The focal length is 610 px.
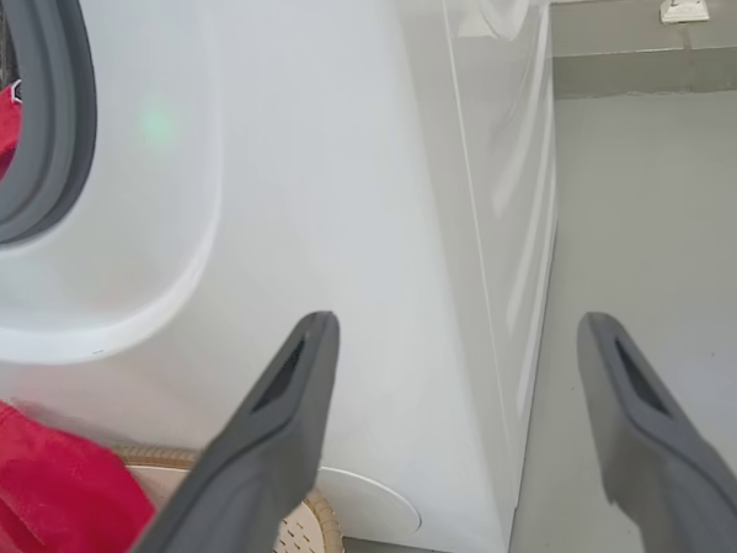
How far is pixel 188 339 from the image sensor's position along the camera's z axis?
32.3cm

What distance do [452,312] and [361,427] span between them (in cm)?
11.3

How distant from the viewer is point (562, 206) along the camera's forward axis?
70.0cm

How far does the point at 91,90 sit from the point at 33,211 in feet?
0.31

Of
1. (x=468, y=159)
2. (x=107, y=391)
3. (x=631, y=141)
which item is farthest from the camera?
(x=631, y=141)

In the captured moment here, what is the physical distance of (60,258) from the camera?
1.135 feet

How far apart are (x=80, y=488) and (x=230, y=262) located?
0.760ft

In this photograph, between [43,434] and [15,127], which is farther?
[43,434]

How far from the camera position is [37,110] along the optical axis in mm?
266

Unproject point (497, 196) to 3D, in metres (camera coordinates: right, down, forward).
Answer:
(0.065, -0.041, 0.300)

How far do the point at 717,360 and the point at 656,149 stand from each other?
0.34m

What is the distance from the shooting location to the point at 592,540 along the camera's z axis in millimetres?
427

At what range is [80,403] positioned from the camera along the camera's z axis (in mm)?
414

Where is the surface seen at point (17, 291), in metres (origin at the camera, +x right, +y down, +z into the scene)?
(-0.209, 0.008, 0.384)

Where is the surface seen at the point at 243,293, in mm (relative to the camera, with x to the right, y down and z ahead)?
(-57, 7, 283)

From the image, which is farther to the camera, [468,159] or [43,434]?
[43,434]

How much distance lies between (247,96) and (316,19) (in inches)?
1.62

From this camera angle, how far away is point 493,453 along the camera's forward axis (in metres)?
0.34

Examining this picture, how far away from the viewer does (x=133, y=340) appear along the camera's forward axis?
34.3cm

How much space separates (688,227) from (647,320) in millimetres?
151

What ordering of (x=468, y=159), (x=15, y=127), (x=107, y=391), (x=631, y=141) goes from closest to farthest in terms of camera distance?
(x=468, y=159), (x=15, y=127), (x=107, y=391), (x=631, y=141)

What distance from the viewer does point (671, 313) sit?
1.828 feet

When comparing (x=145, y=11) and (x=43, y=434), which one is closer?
(x=145, y=11)
